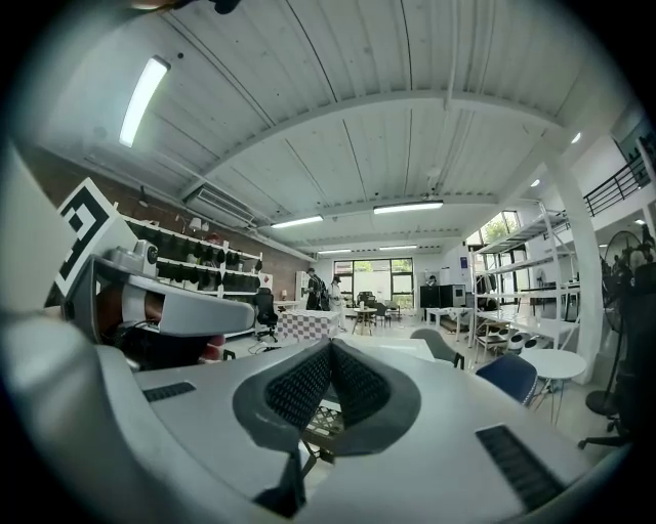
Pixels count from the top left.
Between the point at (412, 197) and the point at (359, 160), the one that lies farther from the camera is the point at (412, 197).
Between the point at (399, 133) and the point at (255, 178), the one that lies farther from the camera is the point at (255, 178).
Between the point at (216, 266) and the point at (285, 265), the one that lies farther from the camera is the point at (285, 265).
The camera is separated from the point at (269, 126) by 4.6 feet.
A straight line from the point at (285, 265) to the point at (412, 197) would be 13.9 feet long.
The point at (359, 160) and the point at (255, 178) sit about 5.6 feet from each other.
